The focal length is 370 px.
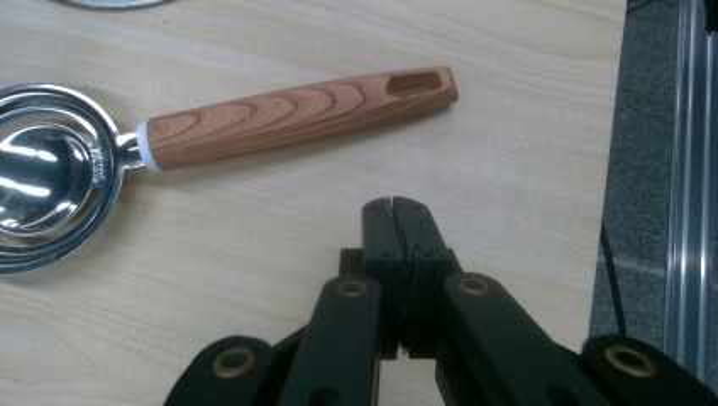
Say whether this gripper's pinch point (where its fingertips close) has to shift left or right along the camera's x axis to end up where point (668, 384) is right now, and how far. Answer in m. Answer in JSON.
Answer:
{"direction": "right", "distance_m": 0.035}

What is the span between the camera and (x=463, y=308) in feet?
0.215

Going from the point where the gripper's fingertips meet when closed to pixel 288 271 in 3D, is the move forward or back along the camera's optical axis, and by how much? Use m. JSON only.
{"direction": "forward", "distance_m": 0.044}

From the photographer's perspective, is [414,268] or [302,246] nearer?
[414,268]

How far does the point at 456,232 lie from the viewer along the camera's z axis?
16.0 centimetres

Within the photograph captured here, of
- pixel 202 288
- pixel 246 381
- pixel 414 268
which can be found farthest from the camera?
pixel 202 288

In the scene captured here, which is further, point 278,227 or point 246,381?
point 278,227

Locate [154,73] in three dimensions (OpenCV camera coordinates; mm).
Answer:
(-95, -60, 170)

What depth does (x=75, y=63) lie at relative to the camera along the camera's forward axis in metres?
0.170

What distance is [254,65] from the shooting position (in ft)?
0.565

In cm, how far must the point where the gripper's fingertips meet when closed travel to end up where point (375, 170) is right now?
5.7

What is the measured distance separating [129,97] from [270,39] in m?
0.070

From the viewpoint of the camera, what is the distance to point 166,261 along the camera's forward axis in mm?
156

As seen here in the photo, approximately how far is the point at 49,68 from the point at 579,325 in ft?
0.862

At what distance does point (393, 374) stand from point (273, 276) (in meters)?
0.064

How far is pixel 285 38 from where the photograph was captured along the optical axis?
175 millimetres

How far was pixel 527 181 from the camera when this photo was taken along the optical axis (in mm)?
164

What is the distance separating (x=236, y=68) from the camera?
6.76 inches

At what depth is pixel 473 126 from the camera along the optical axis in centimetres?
16.8

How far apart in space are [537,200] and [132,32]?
0.203 metres

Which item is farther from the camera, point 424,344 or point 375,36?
point 375,36

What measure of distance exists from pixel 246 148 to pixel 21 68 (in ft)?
0.378

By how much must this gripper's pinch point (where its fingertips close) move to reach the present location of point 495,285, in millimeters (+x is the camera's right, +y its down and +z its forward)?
(18, 10, -39)

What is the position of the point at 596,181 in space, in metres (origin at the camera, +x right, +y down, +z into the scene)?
(0.108, -0.009, 0.165)

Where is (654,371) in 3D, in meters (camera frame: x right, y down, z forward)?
(0.043, 0.025, 0.054)

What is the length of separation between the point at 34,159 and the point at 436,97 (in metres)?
0.173

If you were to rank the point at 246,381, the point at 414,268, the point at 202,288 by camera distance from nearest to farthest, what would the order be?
1. the point at 246,381
2. the point at 414,268
3. the point at 202,288
